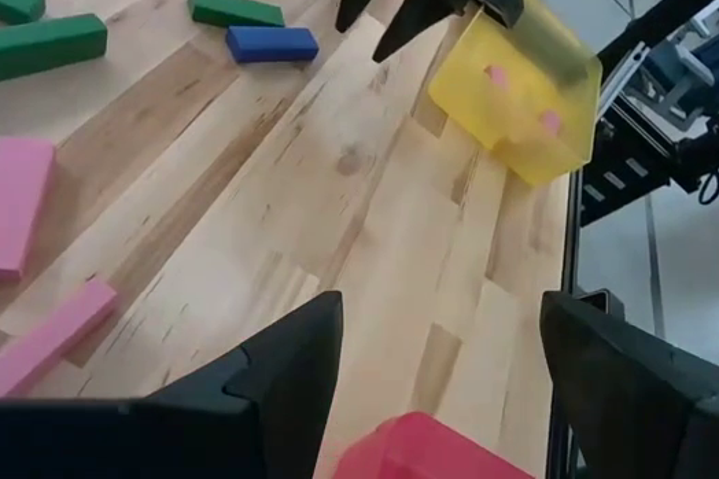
In 'from the camera, the green block located at 11,52 is on the ___ of the blue block located at 258,44', which option is correct, left or right? left
If the blue block located at 258,44 tows the pink block located at 24,361 behind it, which way is the pair heading in the image, right or left? right
For which would a laser rangefinder at the camera measure a shorter light flight time: the pink block located at 24,361 or the blue block located at 258,44? the pink block
Under the rule 'ignore the blue block located at 258,44 unless it is the farther of it and the pink block located at 24,361 from the lens', is the blue block located at 258,44 ignored? no
If you pan a magnifier upward starting at the photo's bottom edge, which of the green block located at 11,52 or the pink block located at 24,361 does it pass over first? the pink block
Relative to the gripper in the camera image, which side does the pink block located at 24,361 leave unoccupied, right or left? right
